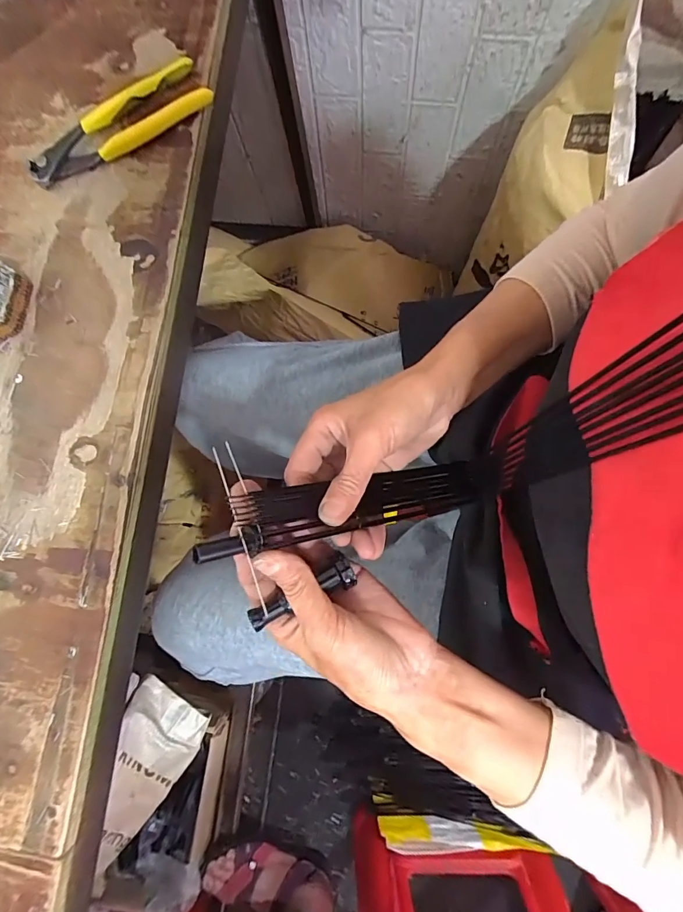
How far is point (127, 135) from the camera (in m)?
0.353
